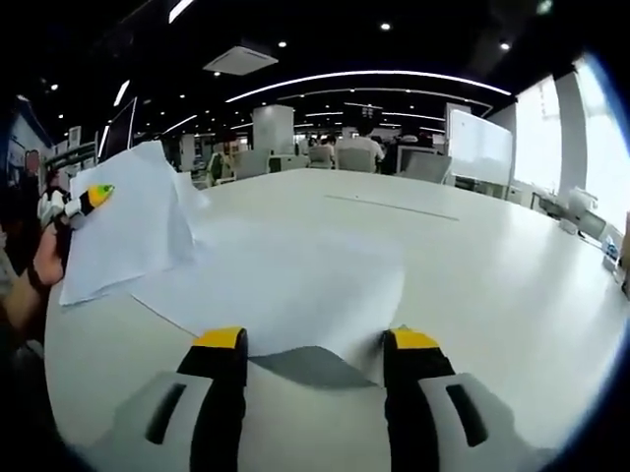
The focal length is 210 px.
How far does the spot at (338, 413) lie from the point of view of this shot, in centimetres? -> Roughly 7.6cm
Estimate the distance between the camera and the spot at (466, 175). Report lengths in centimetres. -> Roughly 142.5cm
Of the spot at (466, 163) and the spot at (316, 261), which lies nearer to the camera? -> The spot at (316, 261)
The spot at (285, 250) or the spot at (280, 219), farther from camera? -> The spot at (280, 219)
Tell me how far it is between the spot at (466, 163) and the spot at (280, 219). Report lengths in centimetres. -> Roughly 184.6cm
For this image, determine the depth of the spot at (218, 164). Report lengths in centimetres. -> Roughly 230.0cm
